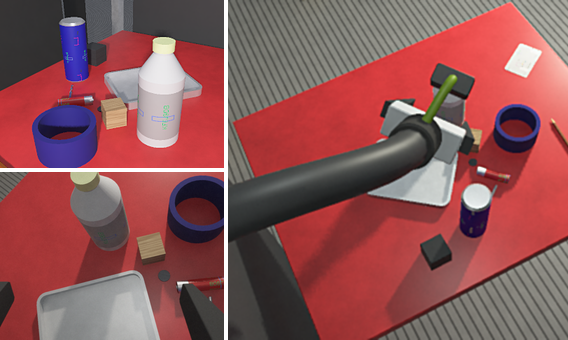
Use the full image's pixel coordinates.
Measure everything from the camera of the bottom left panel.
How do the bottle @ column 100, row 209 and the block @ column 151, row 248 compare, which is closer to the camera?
The bottle.
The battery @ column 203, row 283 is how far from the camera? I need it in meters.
I'd say 0.309 meters.
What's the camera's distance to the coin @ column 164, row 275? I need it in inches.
13.3 inches, roughly.
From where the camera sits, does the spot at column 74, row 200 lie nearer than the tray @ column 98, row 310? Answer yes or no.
Yes
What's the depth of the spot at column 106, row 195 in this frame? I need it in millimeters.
Approximately 254 millimeters.
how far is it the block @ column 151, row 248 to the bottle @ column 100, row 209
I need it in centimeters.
10.6 centimeters
